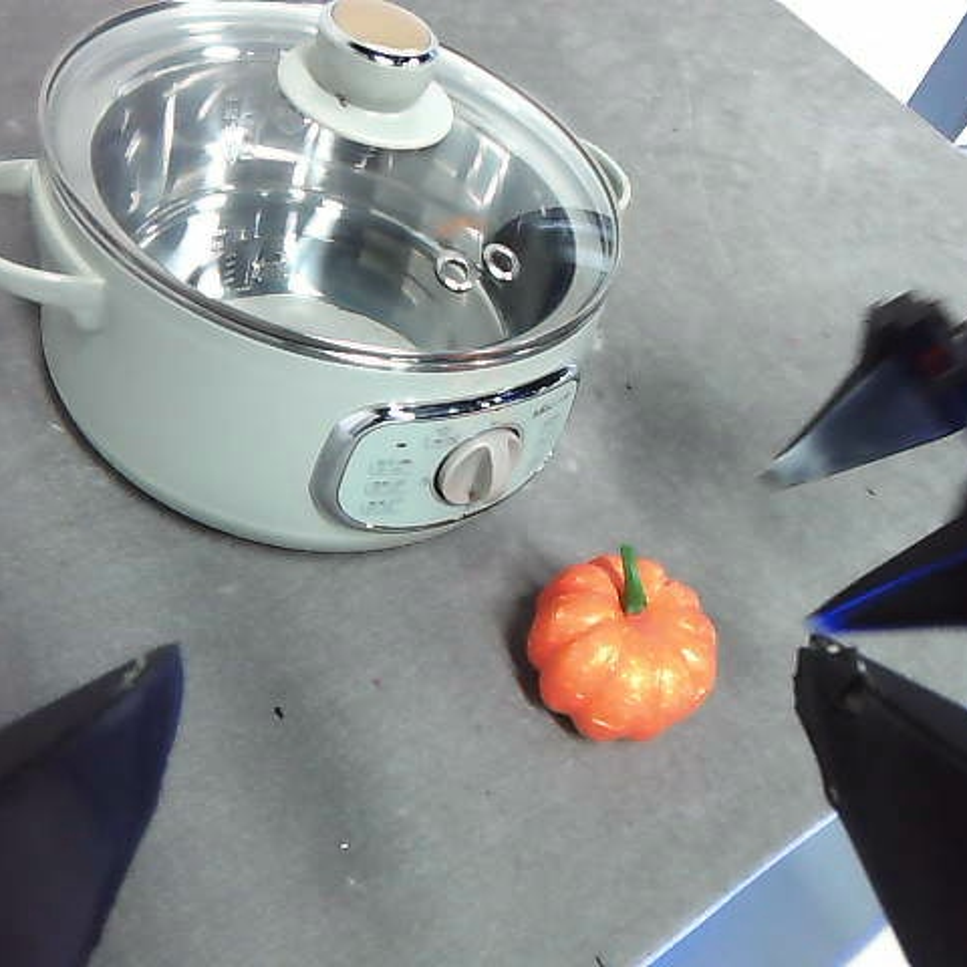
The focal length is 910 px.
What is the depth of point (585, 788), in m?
0.39
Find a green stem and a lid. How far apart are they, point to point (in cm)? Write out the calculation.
Green stem: at (633, 593), depth ≈ 39.8 cm
Lid: at (325, 242), depth ≈ 48.7 cm
Difference in the image plane ≈ 23.2 cm
Depth difference = 48.7 - 39.8 = 8.9 cm
Distance = √(difference in the image plane² + depth difference²) = √(23.2² + 8.9²) = 24.8 cm
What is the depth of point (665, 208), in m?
0.72
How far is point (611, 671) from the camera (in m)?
0.38
